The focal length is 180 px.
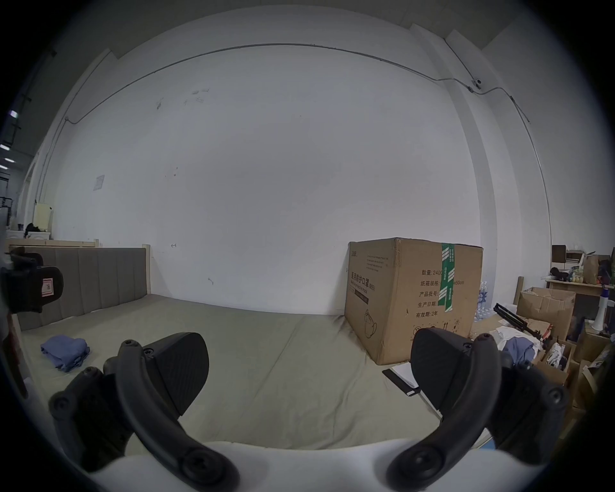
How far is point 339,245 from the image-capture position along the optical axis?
1.19 m

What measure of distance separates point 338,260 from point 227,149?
3.726ft

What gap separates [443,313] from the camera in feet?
1.92

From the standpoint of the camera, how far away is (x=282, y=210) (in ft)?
3.83

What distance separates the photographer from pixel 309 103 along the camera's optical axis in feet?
3.90

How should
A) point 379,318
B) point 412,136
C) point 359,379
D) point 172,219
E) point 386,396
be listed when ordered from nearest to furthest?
1. point 386,396
2. point 359,379
3. point 379,318
4. point 172,219
5. point 412,136

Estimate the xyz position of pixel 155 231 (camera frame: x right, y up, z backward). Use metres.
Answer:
(-1.187, 0.117, -1.102)

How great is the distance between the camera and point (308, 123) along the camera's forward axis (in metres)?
1.19

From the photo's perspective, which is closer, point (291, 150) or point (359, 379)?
point (359, 379)

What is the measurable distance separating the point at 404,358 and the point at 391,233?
2.826ft

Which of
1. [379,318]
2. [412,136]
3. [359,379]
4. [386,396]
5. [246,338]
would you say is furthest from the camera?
[412,136]

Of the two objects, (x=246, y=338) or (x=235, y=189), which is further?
(x=235, y=189)

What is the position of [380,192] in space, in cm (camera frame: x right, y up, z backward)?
(52.6, 38.9, -120.9)

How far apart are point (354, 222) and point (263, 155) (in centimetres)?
79.0

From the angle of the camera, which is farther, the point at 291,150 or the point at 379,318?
the point at 291,150

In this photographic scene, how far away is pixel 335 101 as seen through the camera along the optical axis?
120.1cm

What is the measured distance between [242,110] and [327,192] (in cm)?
100.5

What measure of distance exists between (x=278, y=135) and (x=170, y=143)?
976mm

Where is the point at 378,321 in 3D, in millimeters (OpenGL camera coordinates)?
(284, -302, -657)

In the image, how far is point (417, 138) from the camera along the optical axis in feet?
4.08

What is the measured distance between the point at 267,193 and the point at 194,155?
710mm

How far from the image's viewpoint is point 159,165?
1107 millimetres

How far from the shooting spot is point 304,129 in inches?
46.59
